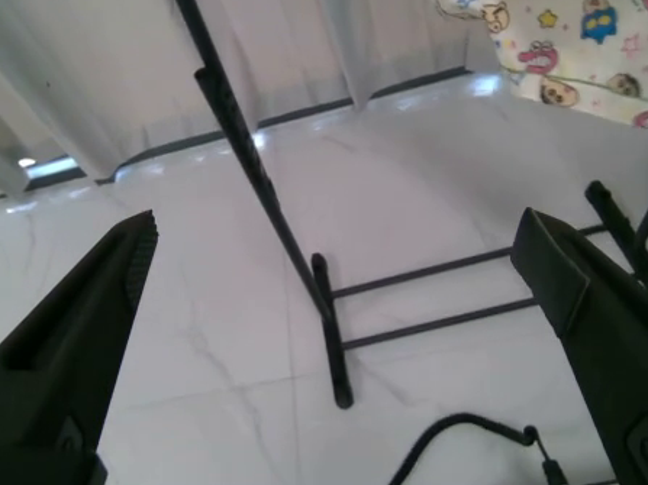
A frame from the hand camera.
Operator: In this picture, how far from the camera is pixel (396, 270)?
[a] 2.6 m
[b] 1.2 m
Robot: [b]
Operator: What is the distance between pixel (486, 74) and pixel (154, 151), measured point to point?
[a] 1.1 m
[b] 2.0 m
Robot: [a]
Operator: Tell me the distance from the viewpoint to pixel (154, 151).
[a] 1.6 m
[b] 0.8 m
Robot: [a]
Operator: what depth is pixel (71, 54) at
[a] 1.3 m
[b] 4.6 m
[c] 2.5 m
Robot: [a]
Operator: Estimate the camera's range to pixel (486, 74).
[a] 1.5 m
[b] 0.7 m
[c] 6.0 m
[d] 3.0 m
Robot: [a]
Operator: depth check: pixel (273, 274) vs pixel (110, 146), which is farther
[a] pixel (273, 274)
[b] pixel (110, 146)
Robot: [b]
